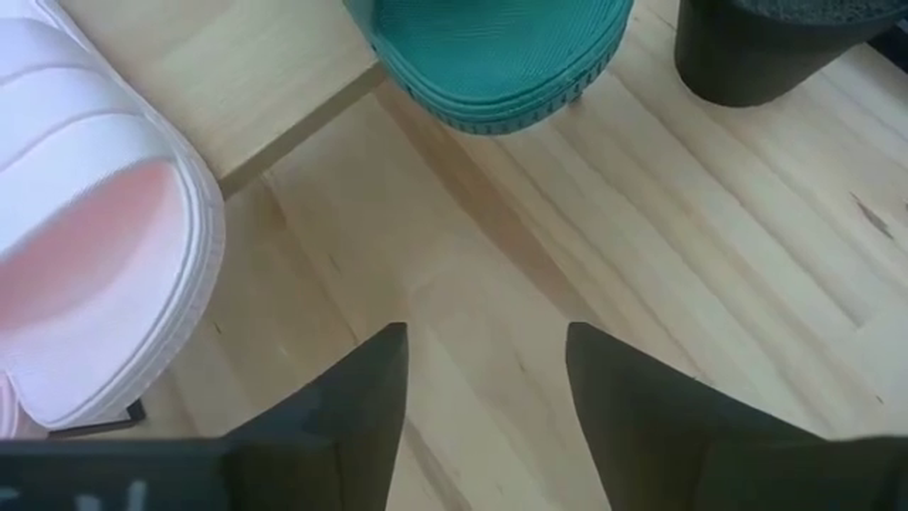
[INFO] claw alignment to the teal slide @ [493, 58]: 0.4 cm to the right / 6.5 cm up
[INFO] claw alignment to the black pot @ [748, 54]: 15.1 cm to the right / 7.3 cm up
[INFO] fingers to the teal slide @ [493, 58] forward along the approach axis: 7.0 cm
